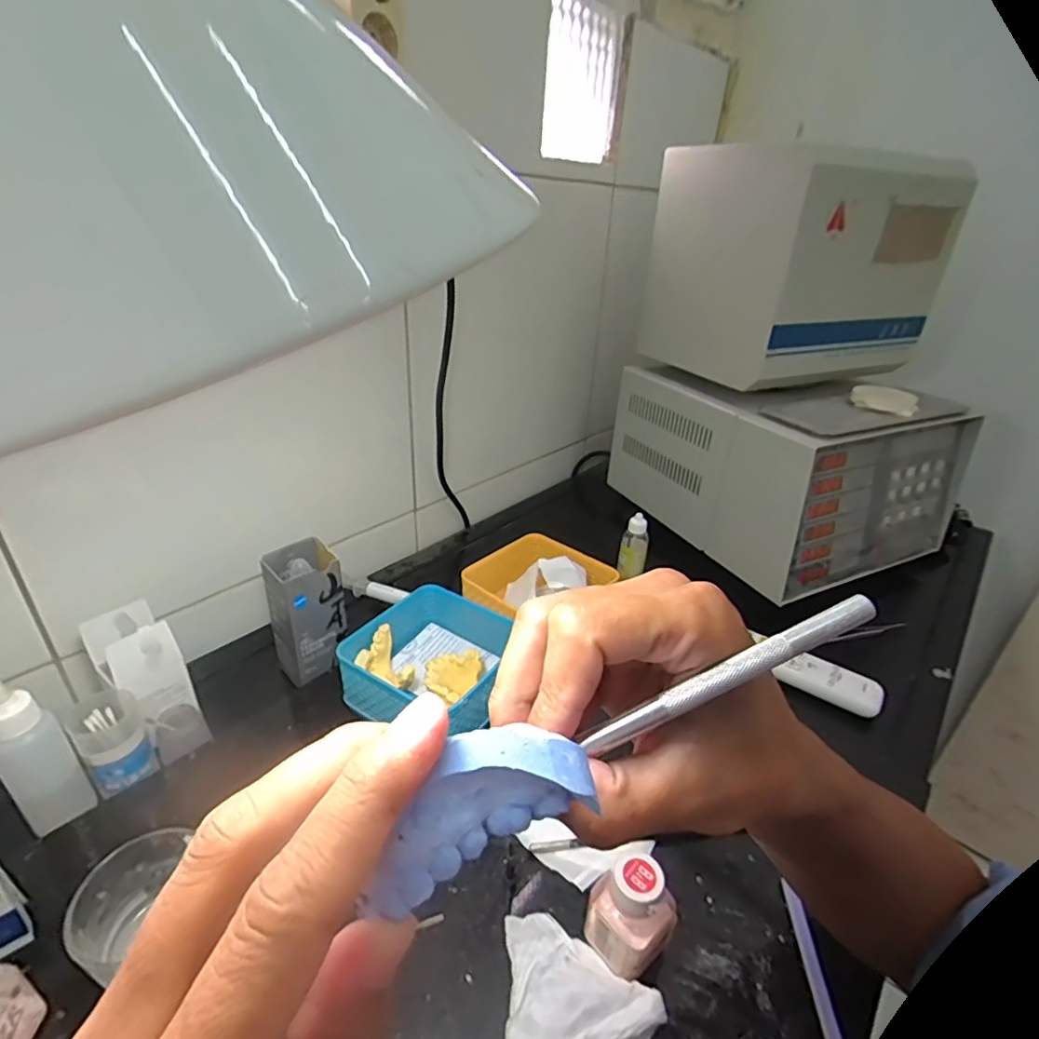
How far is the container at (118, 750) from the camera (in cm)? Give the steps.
Edges: (91, 696), (134, 784)
True size ≈ 7.8 cm
Size in the image = √((134 - 91)² + (784 - 696)²) = 98 px
Focal length ≈ 560 px
Depth = focal length × true size / size in the image = 560 × 7.8 / 98 = 44.6 cm
